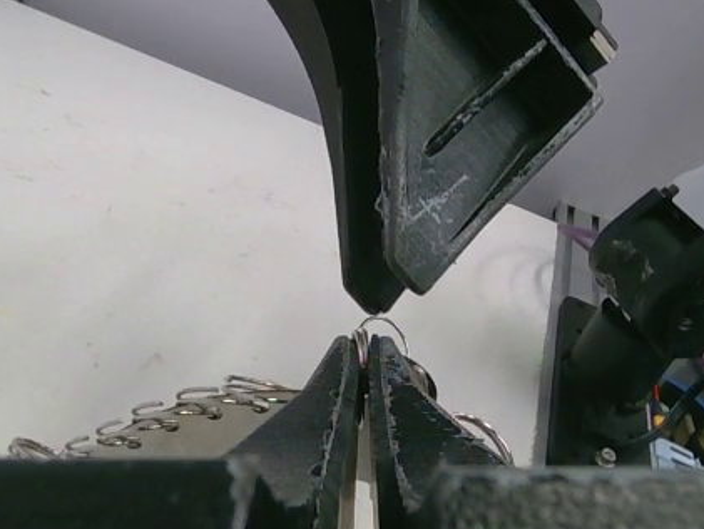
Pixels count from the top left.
Query: Need the camera-distance difference: the spot at pixel x=84, y=64 minus the spot at pixel x=393, y=245.
Result: It's 20.8 inches deeper.
Query: What's the camera's distance to the spot at pixel x=340, y=402?
Result: Around 4.0 inches.
Query: the spot at pixel x=514, y=295 or the spot at pixel x=392, y=76 nearer to camera
Result: The nearer one is the spot at pixel x=392, y=76.
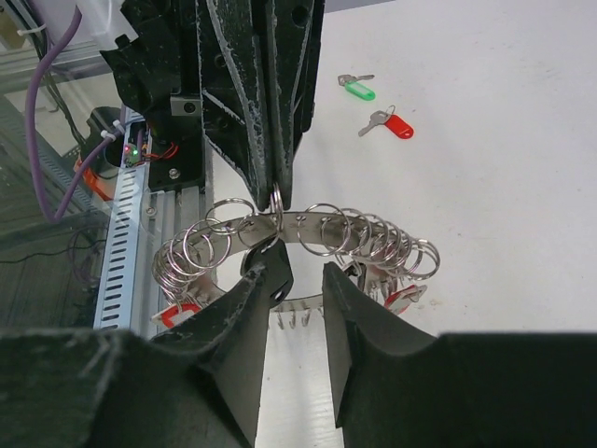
Query: What's the camera's distance to the spot at pixel x=529, y=138?
Result: Around 17.1 inches.
Query: the spot at pixel x=534, y=77 or the spot at pixel x=392, y=186 nearer to camera
Result: The nearer one is the spot at pixel x=392, y=186.
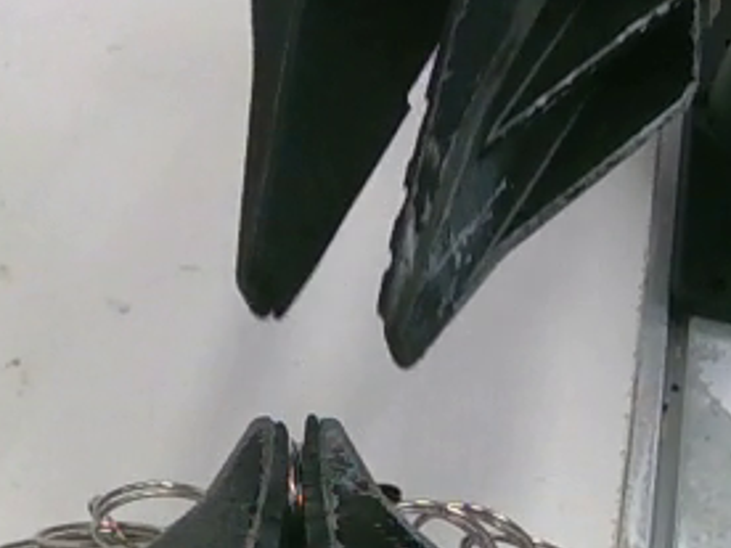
Query: What's the camera's distance to the spot at pixel x=327, y=353?
Result: Around 14.7 inches.
Query: the spot at pixel x=266, y=96 or the spot at pixel x=109, y=356 nearer to camera
Result: The nearer one is the spot at pixel x=266, y=96.
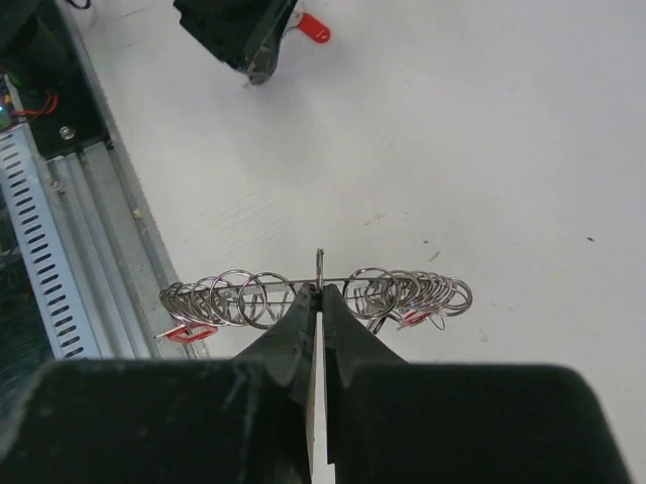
Query: What's the camera's distance to the spot at pixel x=70, y=352?
Result: Around 14.3 inches.
